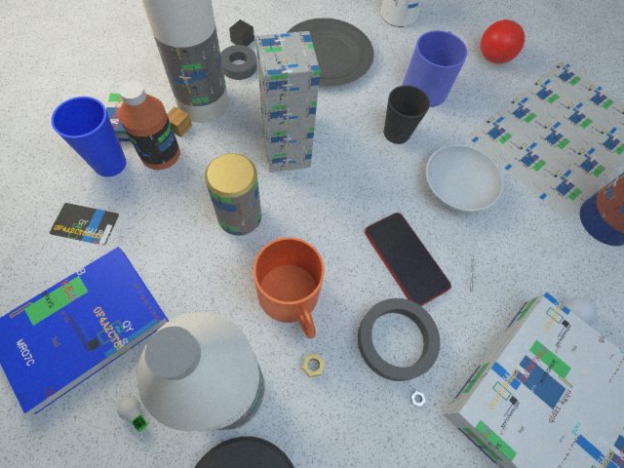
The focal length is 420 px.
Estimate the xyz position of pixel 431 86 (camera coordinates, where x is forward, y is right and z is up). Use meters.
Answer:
(0.703, 0.202, 0.250)

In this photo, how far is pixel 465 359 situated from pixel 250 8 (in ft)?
2.471

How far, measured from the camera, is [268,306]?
52.3 centimetres

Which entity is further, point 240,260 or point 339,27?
point 339,27

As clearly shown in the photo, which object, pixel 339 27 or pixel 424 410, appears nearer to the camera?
pixel 424 410

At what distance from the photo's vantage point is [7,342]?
0.514 meters

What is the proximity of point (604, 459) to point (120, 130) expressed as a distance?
78.2cm

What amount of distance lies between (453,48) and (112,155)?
583 mm

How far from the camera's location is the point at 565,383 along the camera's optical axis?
50.3 centimetres

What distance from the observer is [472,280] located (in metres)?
0.609

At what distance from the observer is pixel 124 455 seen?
49.2 cm

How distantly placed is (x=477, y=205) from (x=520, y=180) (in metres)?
0.103

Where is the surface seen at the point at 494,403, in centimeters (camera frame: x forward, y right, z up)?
(48.9, 21.5, -19.9)

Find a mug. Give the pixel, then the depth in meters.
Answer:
[290,281], 0.591 meters

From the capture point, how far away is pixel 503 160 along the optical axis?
2.322 ft

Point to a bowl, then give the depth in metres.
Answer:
(463, 178), 0.682 metres

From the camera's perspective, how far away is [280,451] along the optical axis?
0.490m

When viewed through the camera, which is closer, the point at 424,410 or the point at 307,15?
the point at 424,410

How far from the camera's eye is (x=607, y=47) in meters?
0.843
